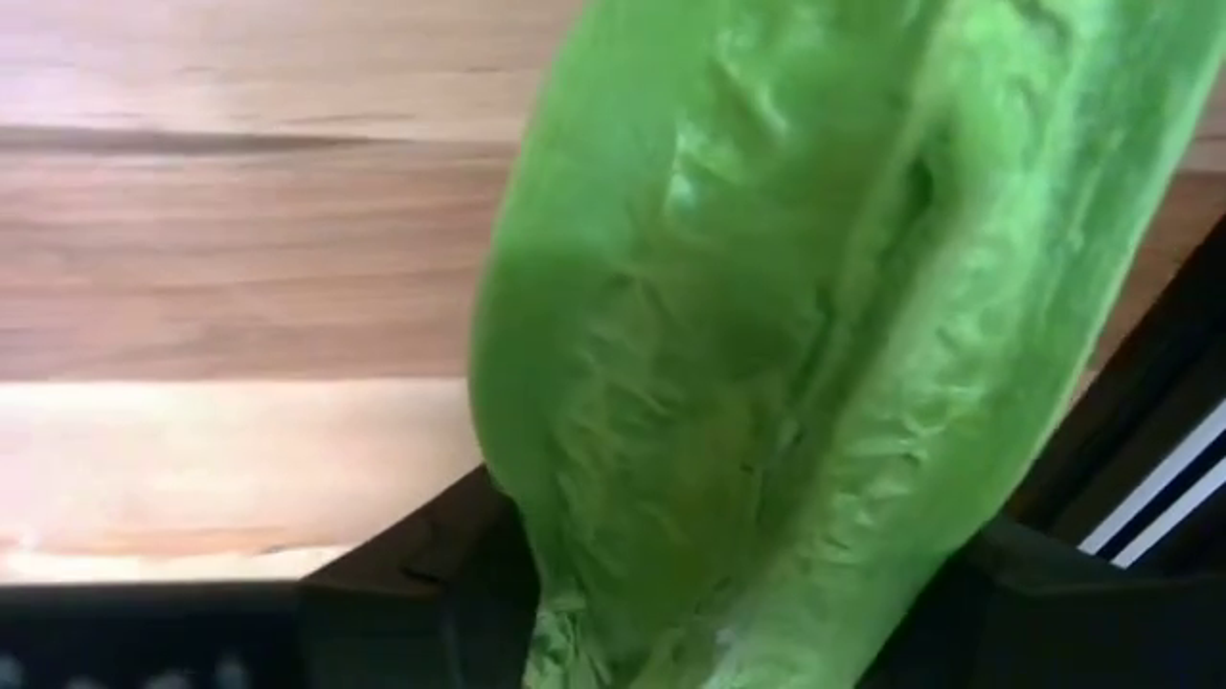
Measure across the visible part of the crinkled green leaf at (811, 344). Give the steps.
Real size ≈ 6.8 cm
Edge pixels: (472, 344), (1094, 344)
Apparent size = 1094 - 472 = 622 px
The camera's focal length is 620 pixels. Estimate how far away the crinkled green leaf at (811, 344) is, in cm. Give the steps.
Depth = focal length · real size / apparent size = 620 · 6.8 / 622 = 6.8 cm
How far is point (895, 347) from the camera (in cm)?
6.1
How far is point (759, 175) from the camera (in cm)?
6.3
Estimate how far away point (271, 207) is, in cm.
8.9
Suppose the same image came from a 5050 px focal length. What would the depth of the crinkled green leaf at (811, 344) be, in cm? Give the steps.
Depth = focal length · real size / apparent size = 5050 · 6.8 / 622 = 55.2 cm
